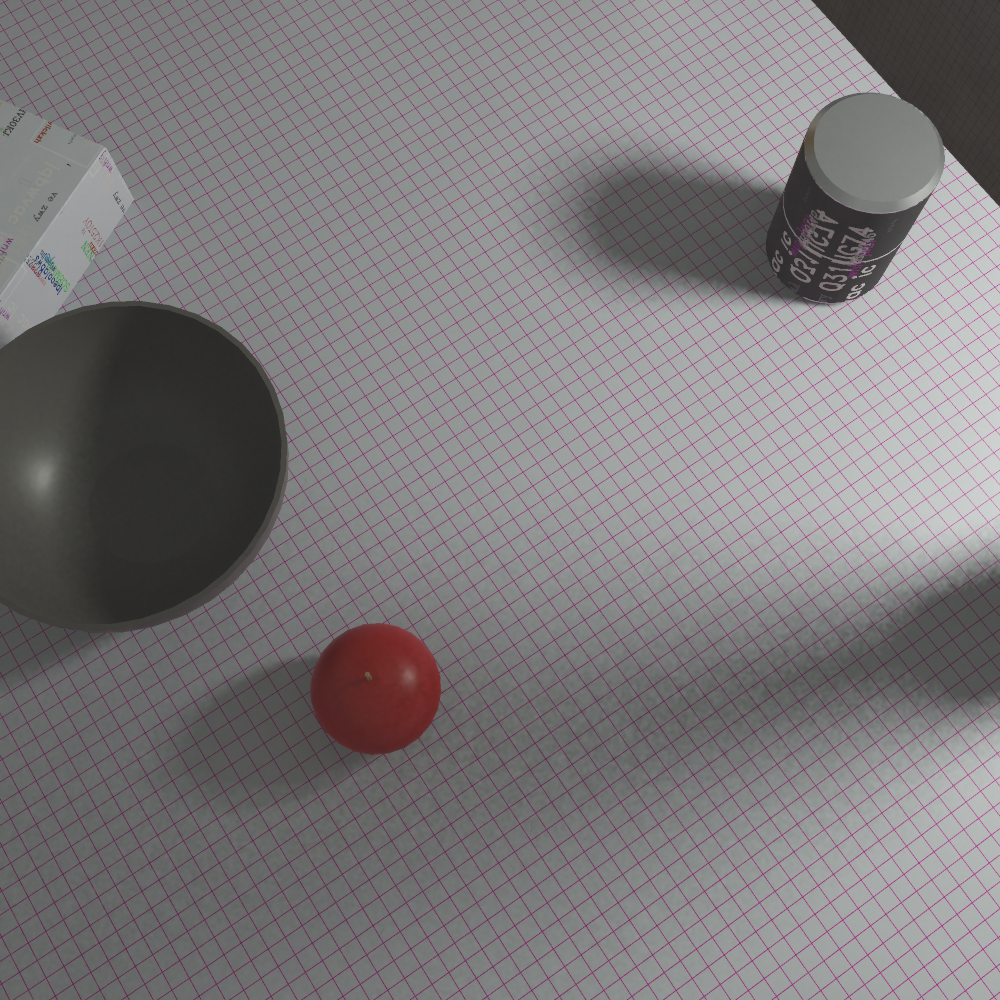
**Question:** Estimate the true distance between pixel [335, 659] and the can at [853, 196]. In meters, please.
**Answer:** My estimate is 0.357 m.

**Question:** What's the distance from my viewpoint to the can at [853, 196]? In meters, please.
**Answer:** The can at [853, 196] sits about 0.629 m away.

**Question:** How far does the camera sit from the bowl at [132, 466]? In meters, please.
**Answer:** About 0.699 m.

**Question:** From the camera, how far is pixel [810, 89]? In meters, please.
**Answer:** 0.779 m, roughly.

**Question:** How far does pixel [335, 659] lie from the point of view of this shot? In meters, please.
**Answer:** Roughly 0.610 m.

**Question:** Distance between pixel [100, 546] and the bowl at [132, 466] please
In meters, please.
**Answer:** Looks like 0.050 m.

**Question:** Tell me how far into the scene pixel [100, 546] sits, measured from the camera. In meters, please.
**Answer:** Looks like 0.683 m.

